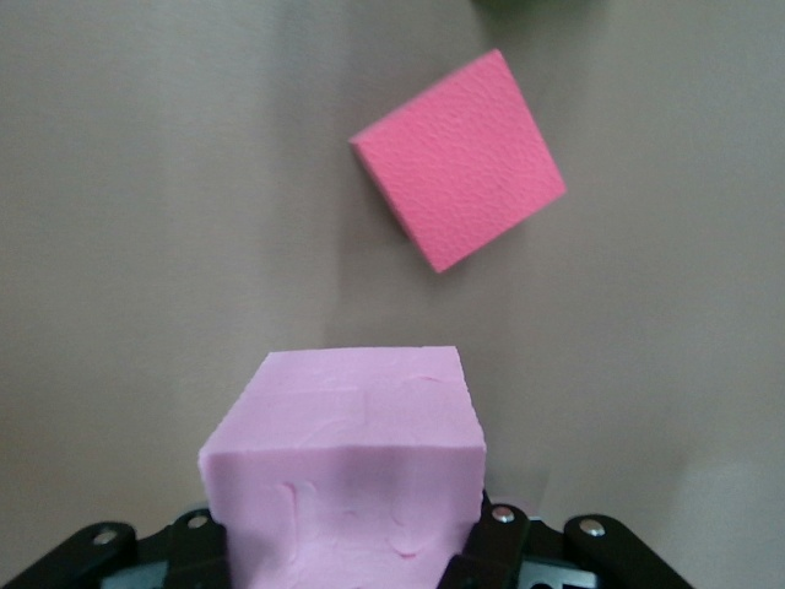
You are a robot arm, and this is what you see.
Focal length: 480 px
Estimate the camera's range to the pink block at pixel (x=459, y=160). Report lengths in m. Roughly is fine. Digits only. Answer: 0.17
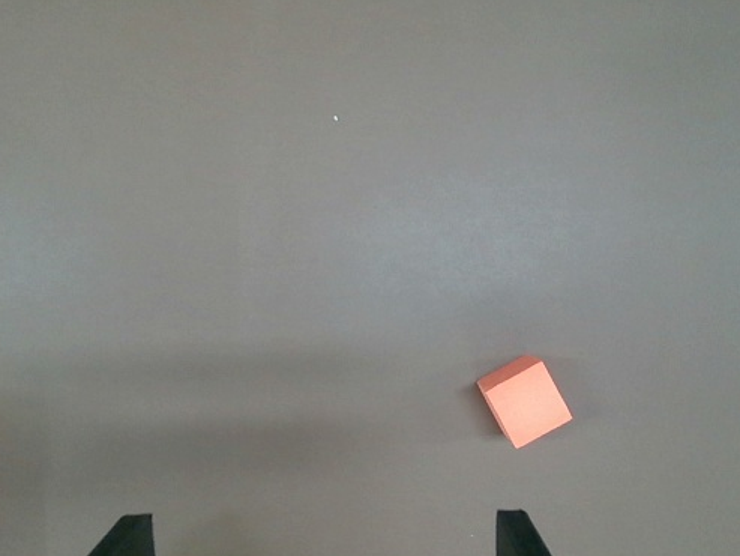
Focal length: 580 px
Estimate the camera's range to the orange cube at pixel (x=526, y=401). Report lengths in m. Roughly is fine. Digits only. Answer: 0.54
